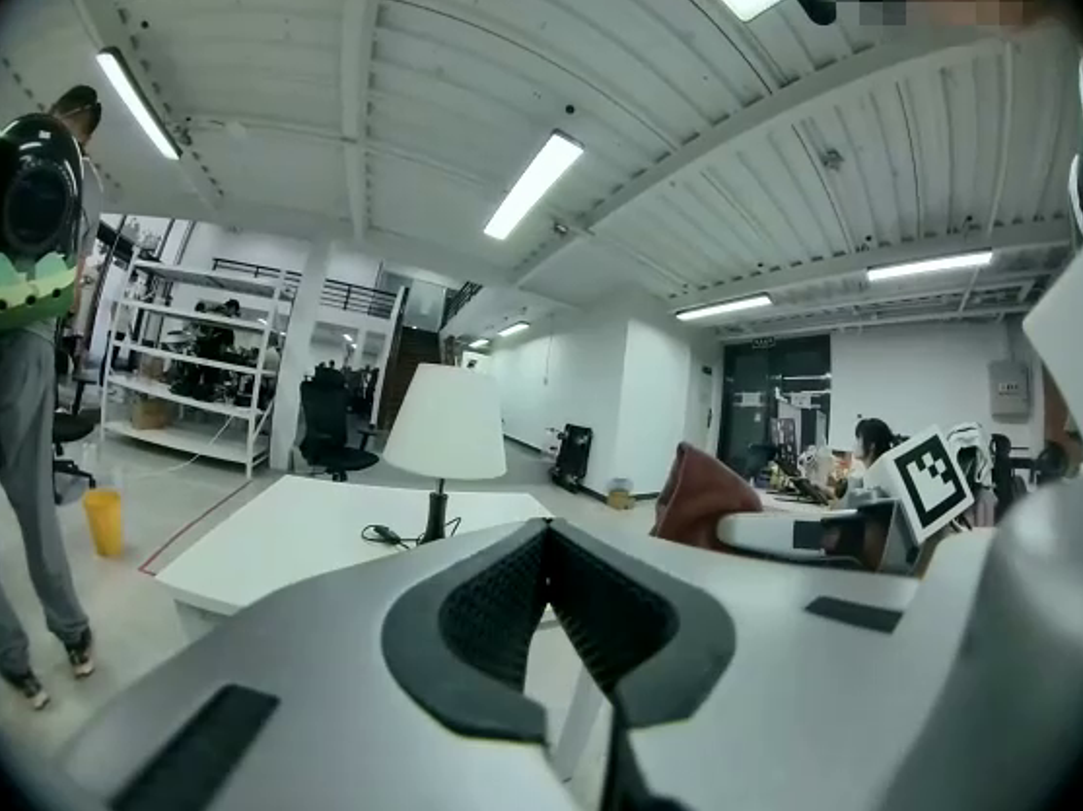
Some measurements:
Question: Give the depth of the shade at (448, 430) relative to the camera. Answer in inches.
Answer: ~17.2 inches.

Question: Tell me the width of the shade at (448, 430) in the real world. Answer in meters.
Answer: ~0.167 meters.

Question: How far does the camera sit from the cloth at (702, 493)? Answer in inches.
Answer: ~7.9 inches.

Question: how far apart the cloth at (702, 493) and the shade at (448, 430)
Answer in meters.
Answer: ~0.357 meters.

